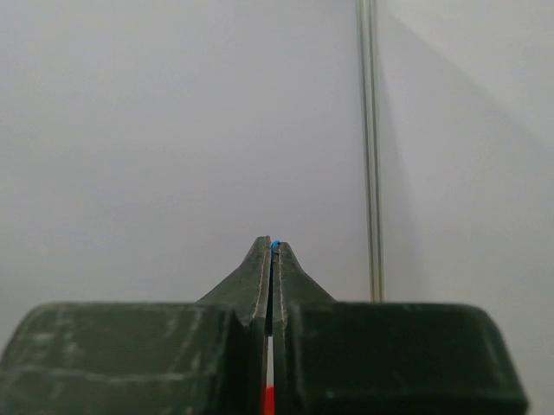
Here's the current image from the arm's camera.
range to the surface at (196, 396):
1.2 inches
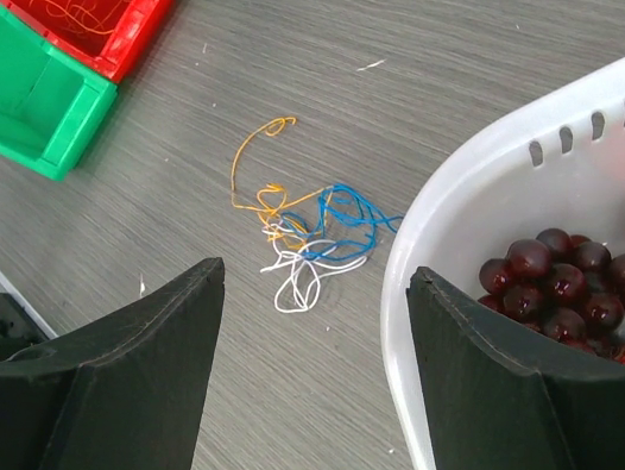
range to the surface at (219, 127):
17.3 inches
